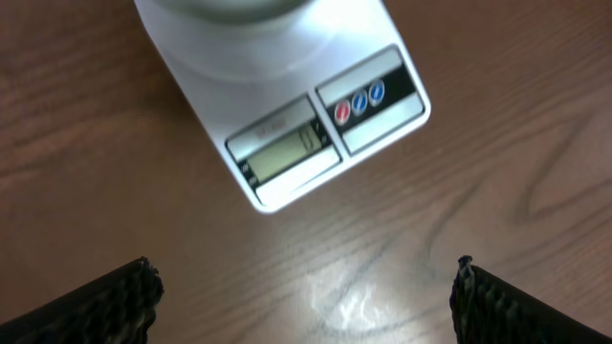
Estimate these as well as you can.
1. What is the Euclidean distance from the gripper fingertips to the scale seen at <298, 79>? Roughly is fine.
0.16 metres
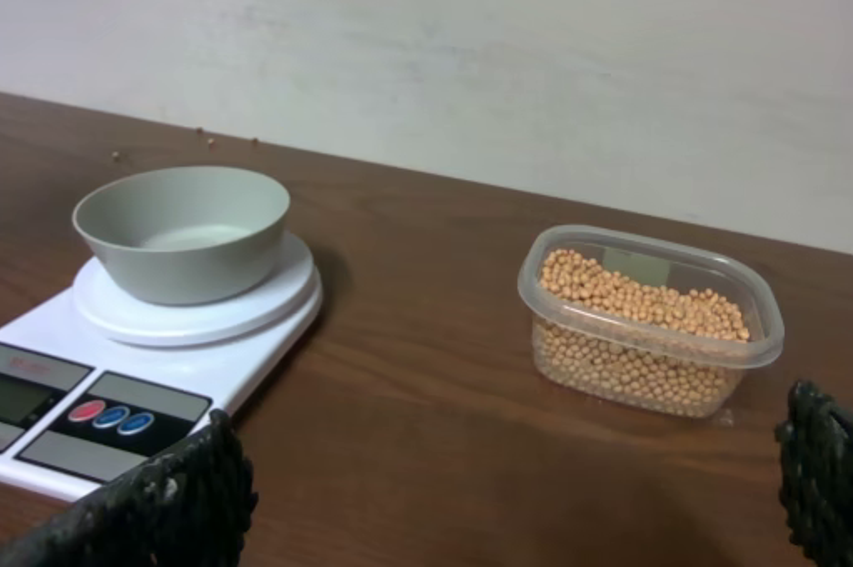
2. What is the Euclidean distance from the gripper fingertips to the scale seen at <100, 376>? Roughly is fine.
0.29 metres
